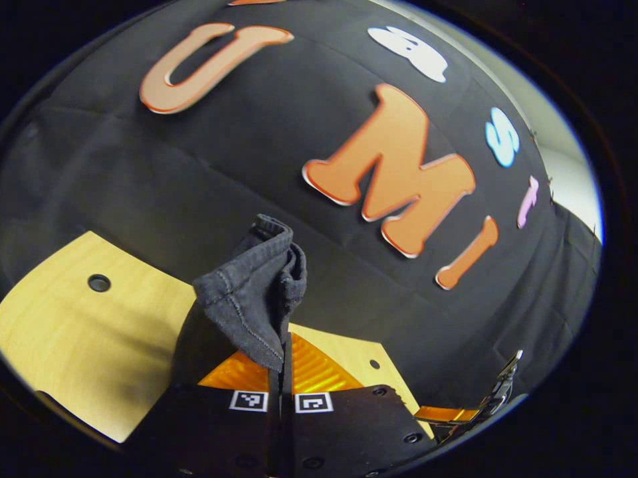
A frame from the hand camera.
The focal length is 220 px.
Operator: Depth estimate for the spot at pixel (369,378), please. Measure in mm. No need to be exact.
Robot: Looks like 590 millimetres.
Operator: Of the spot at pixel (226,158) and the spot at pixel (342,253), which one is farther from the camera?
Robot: The spot at pixel (342,253).
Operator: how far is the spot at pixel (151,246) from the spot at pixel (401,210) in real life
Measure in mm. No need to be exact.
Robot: roughly 630 millimetres
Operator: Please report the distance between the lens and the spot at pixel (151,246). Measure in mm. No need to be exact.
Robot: The spot at pixel (151,246) sits about 424 millimetres away.
